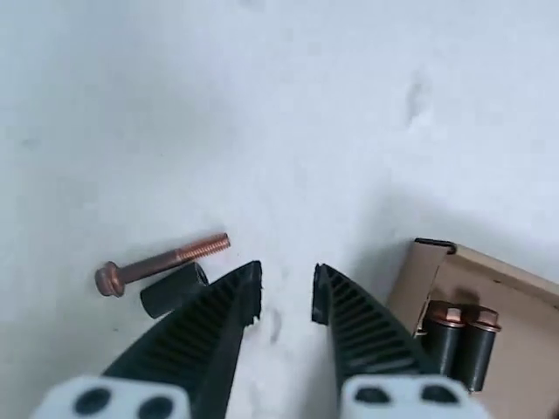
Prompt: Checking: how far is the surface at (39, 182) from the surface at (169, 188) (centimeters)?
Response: The distance is about 6.8 centimeters.

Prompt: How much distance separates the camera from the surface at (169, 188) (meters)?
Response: It's 0.211 meters away.

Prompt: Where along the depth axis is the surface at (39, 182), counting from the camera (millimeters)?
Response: The surface at (39, 182) sits about 210 millimeters away.

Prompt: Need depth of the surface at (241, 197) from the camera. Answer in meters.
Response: The depth is 0.212 meters.

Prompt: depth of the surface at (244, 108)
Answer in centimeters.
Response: Roughly 21.0 centimeters from the viewpoint.

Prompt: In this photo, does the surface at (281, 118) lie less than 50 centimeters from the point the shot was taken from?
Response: yes

